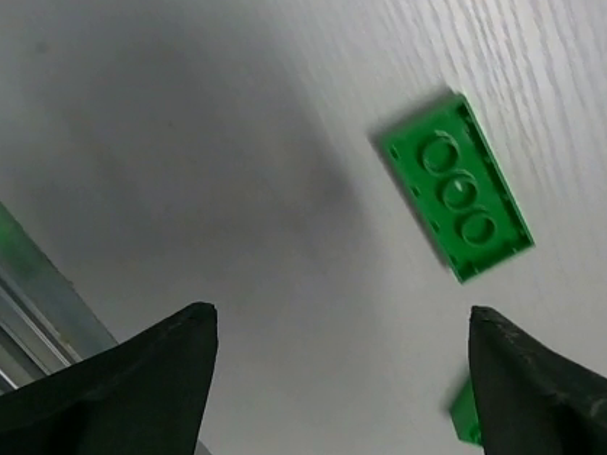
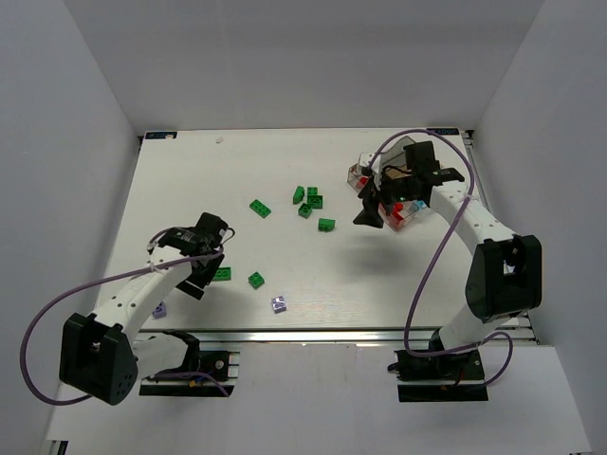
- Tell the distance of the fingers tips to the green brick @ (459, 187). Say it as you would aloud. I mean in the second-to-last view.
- eight centimetres
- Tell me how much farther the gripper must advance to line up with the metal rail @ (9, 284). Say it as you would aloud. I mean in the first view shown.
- five centimetres
